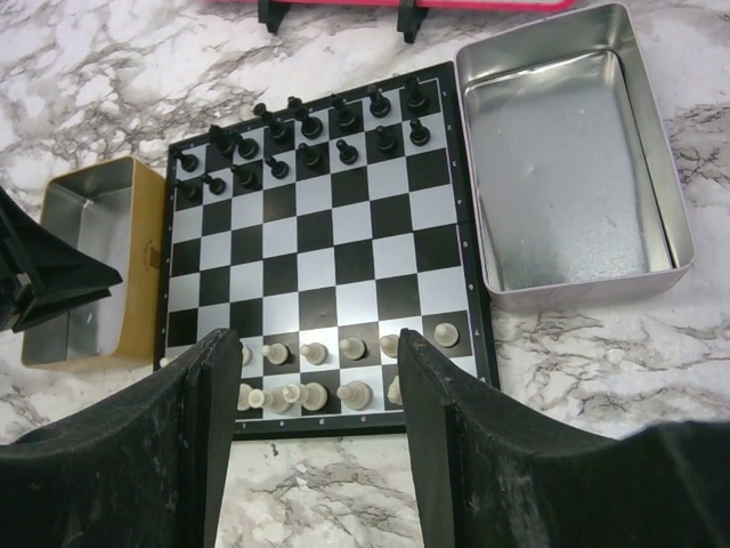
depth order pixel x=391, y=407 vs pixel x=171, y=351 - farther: Pixel x=171, y=351
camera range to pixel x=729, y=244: 31.8 centimeters
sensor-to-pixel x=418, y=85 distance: 39.7 centimeters
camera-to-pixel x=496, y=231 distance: 36.3 centimeters
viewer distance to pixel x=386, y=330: 35.5 centimeters
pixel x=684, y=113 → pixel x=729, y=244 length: 9.7 centimeters
